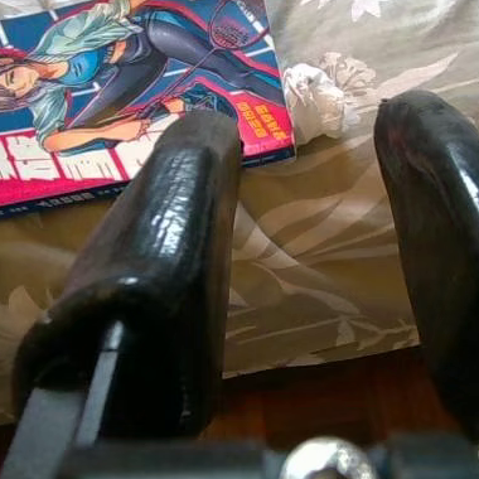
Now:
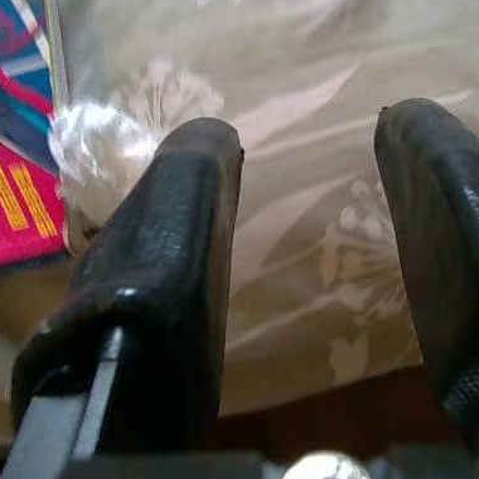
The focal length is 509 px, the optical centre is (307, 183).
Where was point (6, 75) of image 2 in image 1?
[248, 56]
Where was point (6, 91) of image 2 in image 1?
[248, 65]
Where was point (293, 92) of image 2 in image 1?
[419, 67]
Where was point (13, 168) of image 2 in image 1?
[255, 104]
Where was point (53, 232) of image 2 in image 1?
[285, 137]
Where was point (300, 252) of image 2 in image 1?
hidden
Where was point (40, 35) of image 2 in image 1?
[266, 35]
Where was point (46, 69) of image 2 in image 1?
[272, 52]
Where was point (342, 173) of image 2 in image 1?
hidden
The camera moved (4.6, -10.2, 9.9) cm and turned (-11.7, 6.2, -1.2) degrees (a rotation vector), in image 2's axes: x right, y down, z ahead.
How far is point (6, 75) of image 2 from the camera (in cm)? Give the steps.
Match in image 1: (248, 56)
Lens distortion: small
Corrected for the turn = (248, 56) rotated by (11.7, -6.2, 1.2) degrees = (188, -68)
Shift in x = 188 − 6 = 182 px
Pixels from centre = 188 − 307 = -119 px
Depth = (focal length × move right − pixels from centre × move ahead) / shift = (509 × 4.6 − (-119) × 9.9) / 182 = (2341.4 − (-1178.1)) / 182 = 3519.5 / 182 = 19.3 cm
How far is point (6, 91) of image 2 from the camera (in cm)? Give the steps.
Match in image 1: (248, 65)
Lens distortion: small
Corrected for the turn = (248, 65) rotated by (11.7, -6.2, 1.2) degrees = (188, -57)
Shift in x = 188 − 6 = 182 px
Pixels from centre = 188 − 307 = -119 px
Depth = (focal length × move right − pixels from centre × move ahead) / shift = (509 × 4.6 − (-119) × 9.9) / 182 = (2341.4 − (-1178.1)) / 182 = 3519.5 / 182 = 19.3 cm
